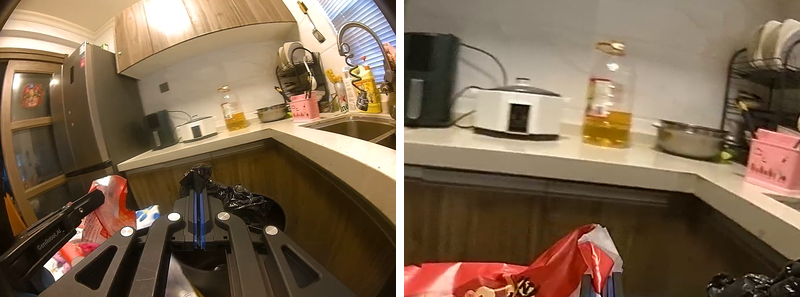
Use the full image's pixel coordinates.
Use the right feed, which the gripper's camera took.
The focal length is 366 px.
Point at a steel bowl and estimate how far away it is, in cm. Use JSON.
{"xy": [689, 138], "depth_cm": 115.0}
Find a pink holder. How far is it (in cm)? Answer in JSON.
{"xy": [777, 169], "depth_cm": 77.7}
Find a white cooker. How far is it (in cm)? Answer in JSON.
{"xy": [520, 110], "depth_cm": 96.4}
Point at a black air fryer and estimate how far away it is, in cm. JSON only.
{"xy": [425, 79], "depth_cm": 96.1}
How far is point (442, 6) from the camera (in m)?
1.122
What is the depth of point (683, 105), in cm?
136.4
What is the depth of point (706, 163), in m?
1.104
